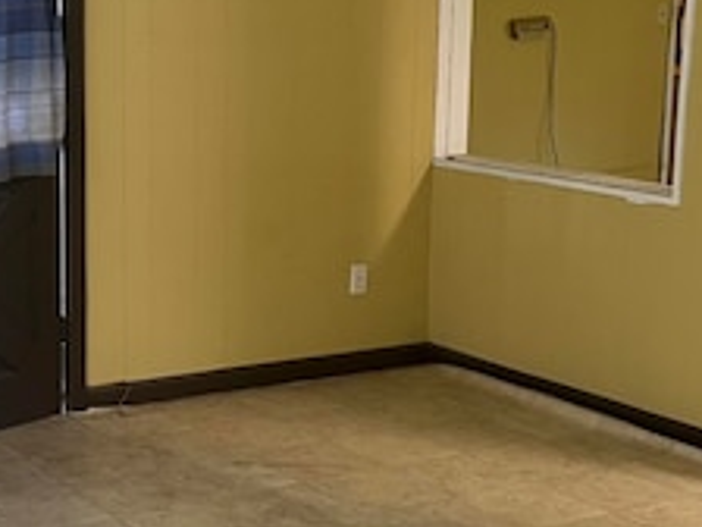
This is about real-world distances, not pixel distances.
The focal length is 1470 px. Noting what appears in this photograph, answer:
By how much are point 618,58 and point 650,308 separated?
187 cm

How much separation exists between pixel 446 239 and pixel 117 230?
1.28 m

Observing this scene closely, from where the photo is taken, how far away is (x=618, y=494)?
13.9ft

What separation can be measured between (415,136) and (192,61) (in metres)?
0.95

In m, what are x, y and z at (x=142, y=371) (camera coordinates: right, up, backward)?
(-0.71, -0.37, -4.93)

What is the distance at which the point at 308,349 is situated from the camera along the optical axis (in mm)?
5276

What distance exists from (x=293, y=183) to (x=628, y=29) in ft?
6.31

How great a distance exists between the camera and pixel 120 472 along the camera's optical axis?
4.26 metres

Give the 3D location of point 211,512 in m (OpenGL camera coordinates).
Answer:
(-0.38, -0.67, -3.97)

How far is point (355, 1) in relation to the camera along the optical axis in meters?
5.14

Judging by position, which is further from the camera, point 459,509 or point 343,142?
point 343,142

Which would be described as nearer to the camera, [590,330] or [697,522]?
[697,522]

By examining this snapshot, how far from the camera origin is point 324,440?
4.62 meters

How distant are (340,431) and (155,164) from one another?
1061mm

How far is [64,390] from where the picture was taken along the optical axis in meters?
4.79

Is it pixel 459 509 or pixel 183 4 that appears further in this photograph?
pixel 183 4

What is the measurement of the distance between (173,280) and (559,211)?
4.29ft

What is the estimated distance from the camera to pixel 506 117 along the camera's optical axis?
590 cm

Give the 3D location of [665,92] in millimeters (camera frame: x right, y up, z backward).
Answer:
(1348, 739, -6528)

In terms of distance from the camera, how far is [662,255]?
4.65 meters

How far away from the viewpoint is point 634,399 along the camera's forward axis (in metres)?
4.80
